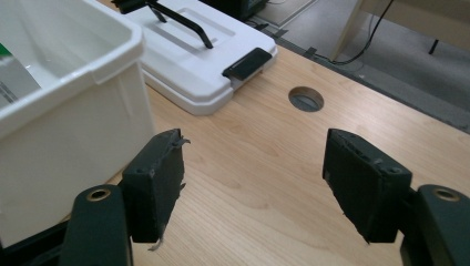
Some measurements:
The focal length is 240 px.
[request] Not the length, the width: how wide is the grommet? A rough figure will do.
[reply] The grommet: about 5 centimeters.
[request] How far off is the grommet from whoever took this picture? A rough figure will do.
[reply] Estimated at 33 centimeters.
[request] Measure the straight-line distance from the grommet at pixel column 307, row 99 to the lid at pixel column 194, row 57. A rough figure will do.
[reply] Looks like 16 centimeters.
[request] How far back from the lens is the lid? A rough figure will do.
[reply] Approximately 32 centimeters.
